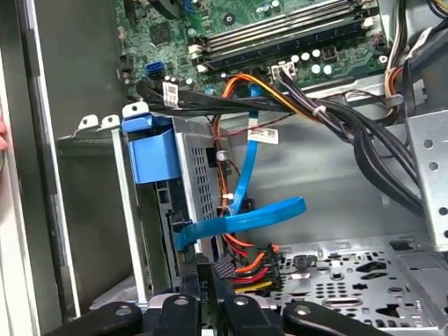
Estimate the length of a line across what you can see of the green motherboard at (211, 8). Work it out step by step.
Actual size ≈ 25.1 cm
Opposite edges: (116, 13), (375, 2)
Size in the image = sqrt((375 - 116)^2 + (13 - 2)^2) = 259 px
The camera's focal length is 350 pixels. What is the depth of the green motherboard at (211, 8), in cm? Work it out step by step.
Distance from the camera = focal length * actual size / size in the image = 350 * 25.1 / 259 = 33.9 cm
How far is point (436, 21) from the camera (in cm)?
28.4
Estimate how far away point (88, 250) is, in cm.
25.3
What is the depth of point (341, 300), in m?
0.22
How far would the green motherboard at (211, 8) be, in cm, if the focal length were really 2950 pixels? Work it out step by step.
Distance from the camera = focal length * actual size / size in the image = 2950 * 25.1 / 259 = 285.9 cm
